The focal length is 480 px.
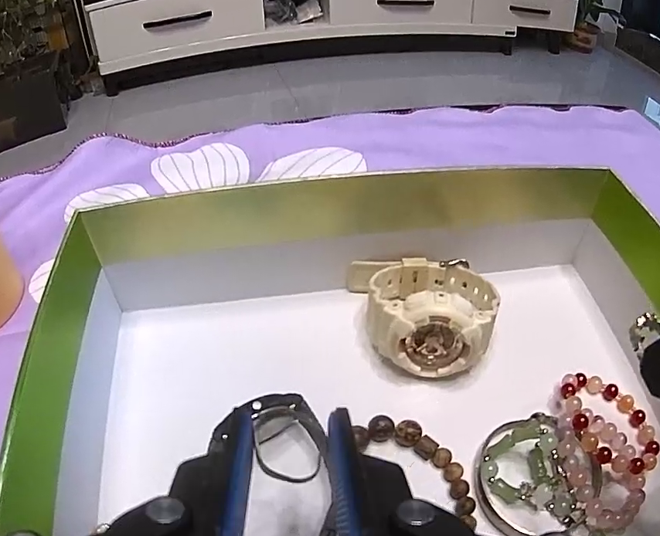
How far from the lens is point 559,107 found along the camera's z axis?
1.488 ft

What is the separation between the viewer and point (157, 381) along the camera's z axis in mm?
212

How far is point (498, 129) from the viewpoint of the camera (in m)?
0.402

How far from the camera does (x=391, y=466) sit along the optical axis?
0.095 m

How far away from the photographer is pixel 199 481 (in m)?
0.087

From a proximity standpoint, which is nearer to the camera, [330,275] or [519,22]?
[330,275]

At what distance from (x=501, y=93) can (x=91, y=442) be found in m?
1.728

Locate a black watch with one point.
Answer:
(288, 491)

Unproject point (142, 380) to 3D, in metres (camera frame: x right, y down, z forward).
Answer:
(-0.090, 0.054, 0.212)

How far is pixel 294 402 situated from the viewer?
0.592 ft

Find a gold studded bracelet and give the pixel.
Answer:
(645,330)

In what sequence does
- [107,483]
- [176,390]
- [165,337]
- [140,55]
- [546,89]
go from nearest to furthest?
[107,483] < [176,390] < [165,337] < [140,55] < [546,89]

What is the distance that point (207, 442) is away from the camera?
192mm

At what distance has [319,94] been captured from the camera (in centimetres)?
147.9

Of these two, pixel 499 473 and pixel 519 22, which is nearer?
pixel 499 473

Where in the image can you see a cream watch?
[431, 313]

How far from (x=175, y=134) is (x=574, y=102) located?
145.6 cm

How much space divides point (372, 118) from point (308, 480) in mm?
321

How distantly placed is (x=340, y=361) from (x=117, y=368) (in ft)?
0.366

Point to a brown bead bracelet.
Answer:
[431,456]

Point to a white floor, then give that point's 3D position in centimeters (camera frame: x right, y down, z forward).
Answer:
(211,352), at (-5.8, 4.1, 22.6)

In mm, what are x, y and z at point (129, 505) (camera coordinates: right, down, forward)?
(-82, 98, 166)

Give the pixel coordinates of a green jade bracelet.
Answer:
(528, 480)
